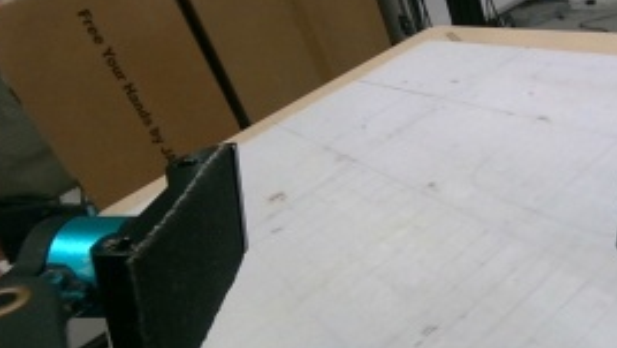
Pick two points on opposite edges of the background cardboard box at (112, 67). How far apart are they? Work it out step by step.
True span ≈ 62.4 cm
Endpoints: (27, 113), (188, 26)
Span in pixels = √((188 - 27)² + (113 - 26)²) = 183 px
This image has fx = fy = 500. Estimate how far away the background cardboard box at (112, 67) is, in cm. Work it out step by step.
Depth = focal length × true span / span in pixels = 500 × 62.4 / 183 = 170.5 cm
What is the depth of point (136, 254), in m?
0.06
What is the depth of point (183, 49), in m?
1.91
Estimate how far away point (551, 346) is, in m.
0.25
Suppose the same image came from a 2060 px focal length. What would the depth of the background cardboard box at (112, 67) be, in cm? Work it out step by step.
Depth = focal length × true span / span in pixels = 2060 × 62.4 / 183 = 702.4 cm
